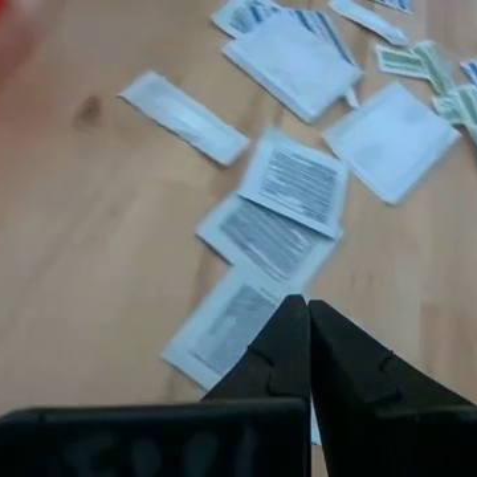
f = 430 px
| in-plane offset from the gripper's centerline to the packet @ (229, 318) | 0.027 metres left, 0.029 metres down |
| the packet @ (229, 318) range from camera | 0.166 metres |
